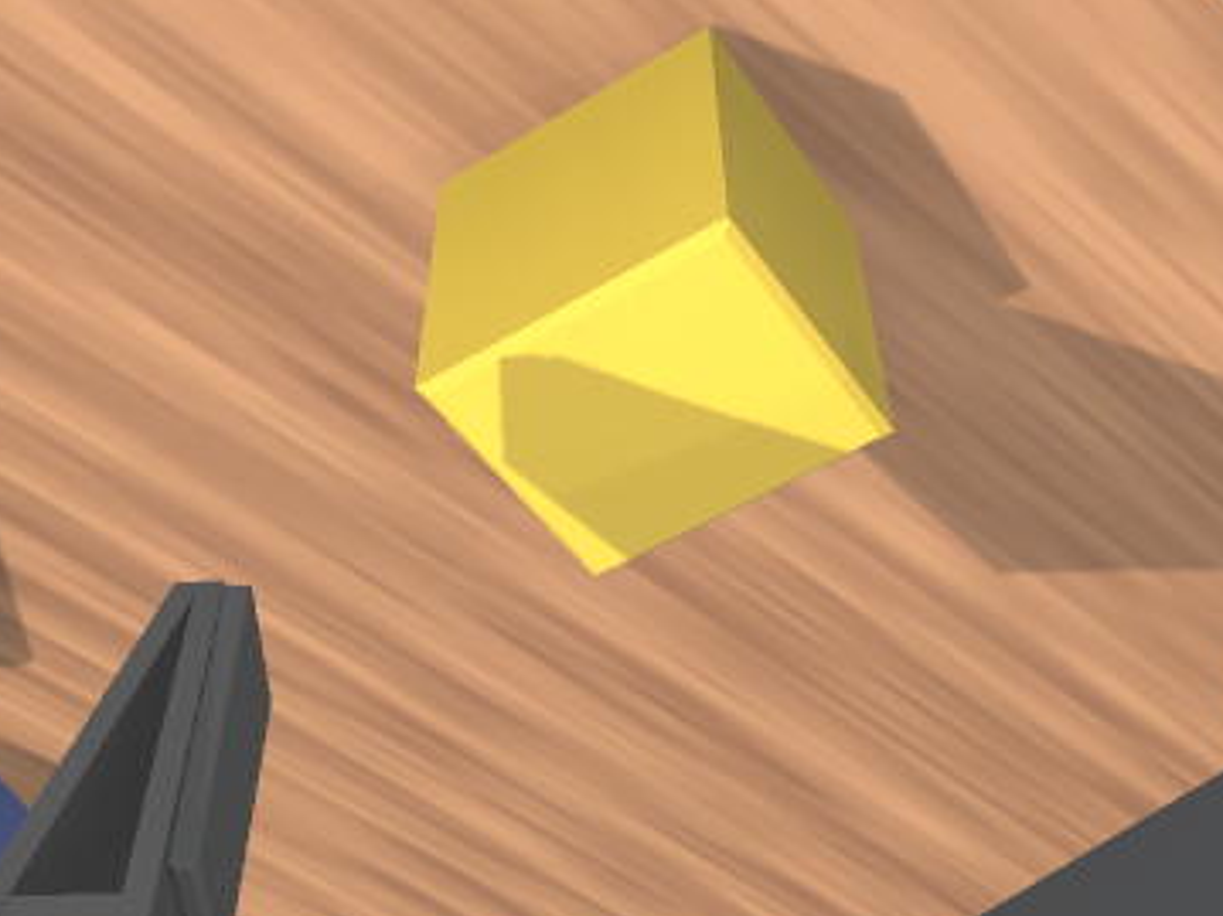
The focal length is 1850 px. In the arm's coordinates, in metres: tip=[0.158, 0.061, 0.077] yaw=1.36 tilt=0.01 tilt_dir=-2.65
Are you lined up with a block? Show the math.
Block: pixel (648, 311)
Going straight down, the gripper lands at: (728, 323)
Error right in the image ≈ -0.006 m
Error up in the image ≈ 0.002 m
Image right, in the arm's axes = (cos(yaw), sin(yaw)) = (cos(1.36), sin(1.36)) = (0.209, 0.978)
Image up, in the arm's axes = (-sin(yaw), cos(yaw)) = (-0.978, 0.209)
Move = error right · image right + error up · image up = -0.006 · (0.209, 0.978) + 0.002 · (-0.978, 0.209) = (-0.003, -0.005) m
New position = tip + move = (0.158, 0.061) + (-0.003, -0.005) = (0.155, 0.056) m
Distance to move = √((-0.003)² + (-0.005)²) = 0.006 m
Lined up (within 0.02 m)? 0.006 < 0.02, so yes
